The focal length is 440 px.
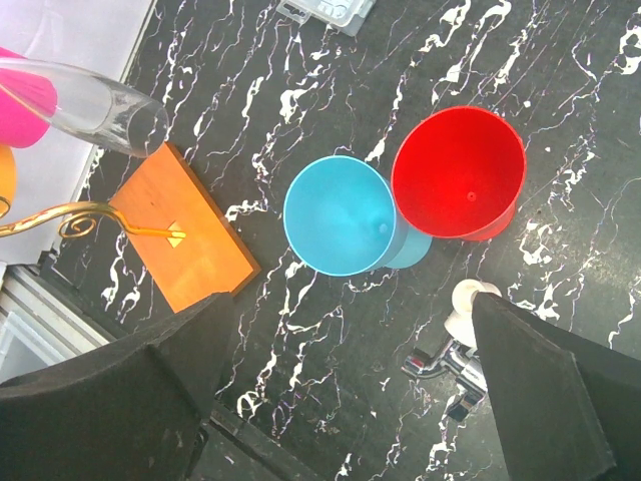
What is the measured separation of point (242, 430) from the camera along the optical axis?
0.517 metres

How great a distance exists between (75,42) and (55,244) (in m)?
0.285

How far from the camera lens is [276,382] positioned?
1.641ft

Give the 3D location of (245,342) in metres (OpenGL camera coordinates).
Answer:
(-0.087, -0.120, -0.520)

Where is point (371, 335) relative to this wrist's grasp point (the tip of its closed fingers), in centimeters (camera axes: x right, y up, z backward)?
(4.3, -8.0, -30.7)

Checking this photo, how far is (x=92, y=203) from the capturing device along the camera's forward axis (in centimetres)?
42.3

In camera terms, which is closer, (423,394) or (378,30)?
(423,394)

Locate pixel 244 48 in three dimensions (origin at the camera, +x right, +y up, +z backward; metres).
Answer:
(-0.091, 0.234, -0.541)

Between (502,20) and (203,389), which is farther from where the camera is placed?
(502,20)

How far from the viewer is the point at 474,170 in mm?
354

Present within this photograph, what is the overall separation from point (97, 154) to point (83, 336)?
0.255 m

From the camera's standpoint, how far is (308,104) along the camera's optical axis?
0.500 m

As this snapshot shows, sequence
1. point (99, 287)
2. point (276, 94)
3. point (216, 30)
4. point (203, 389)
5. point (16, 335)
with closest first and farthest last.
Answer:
point (203, 389)
point (276, 94)
point (216, 30)
point (99, 287)
point (16, 335)

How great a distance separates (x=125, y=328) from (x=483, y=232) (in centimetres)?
50.8

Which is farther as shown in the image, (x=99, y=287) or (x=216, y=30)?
(x=99, y=287)

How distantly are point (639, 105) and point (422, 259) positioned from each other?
0.787 ft

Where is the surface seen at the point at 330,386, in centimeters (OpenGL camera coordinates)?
(1.1, -15.9, -47.2)

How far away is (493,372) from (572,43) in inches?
15.49

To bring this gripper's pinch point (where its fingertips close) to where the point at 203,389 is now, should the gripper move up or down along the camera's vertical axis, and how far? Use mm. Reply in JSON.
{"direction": "down", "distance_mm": 21}

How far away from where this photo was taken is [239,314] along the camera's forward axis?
52.5cm

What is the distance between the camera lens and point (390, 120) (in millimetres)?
459

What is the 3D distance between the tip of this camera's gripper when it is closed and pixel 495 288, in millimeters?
279

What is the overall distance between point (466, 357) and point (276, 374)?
0.217 m

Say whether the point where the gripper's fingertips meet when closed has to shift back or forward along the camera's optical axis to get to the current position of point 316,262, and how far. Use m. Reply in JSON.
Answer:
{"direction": "forward", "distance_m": 0.162}

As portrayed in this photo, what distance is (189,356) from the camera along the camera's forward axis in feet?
0.372

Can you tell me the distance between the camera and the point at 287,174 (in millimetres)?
507

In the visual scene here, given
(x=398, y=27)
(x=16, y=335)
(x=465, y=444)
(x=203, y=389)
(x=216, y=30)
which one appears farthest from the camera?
(x=16, y=335)
